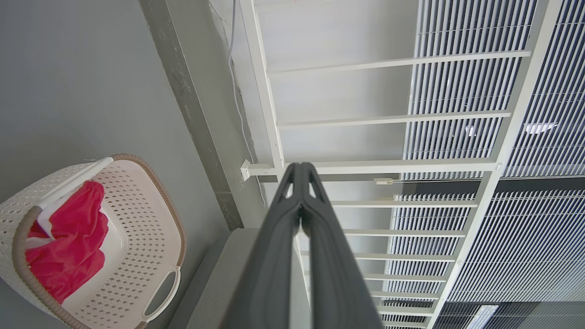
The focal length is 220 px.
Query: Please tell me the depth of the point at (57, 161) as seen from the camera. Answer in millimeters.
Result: 378mm or so.
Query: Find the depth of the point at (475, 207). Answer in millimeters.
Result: The point at (475, 207) sits about 923mm away.
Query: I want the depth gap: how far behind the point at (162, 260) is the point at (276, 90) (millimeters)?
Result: Approximately 559mm.
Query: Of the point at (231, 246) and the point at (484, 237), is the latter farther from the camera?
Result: yes
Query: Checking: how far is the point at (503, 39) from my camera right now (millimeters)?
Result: It's roughly 656mm from the lens.
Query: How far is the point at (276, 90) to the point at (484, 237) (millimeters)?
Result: It comes to 1291mm.
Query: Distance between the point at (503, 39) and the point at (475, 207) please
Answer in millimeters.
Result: Approximately 648mm.
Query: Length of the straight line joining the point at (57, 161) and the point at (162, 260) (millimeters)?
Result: My estimate is 276mm.
